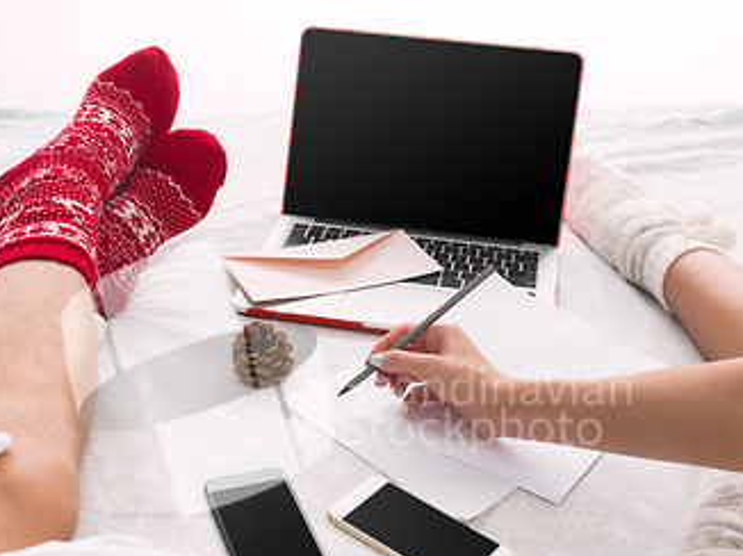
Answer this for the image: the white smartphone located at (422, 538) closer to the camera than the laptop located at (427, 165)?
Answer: yes
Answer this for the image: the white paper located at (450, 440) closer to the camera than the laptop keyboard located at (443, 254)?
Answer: yes
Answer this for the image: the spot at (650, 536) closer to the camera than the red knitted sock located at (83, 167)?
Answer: yes
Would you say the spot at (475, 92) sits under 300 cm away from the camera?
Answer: yes
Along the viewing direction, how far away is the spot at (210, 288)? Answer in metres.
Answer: It's 1.043 m away.
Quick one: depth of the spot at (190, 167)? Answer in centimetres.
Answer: The camera is 120.3 cm from the spot at (190, 167).
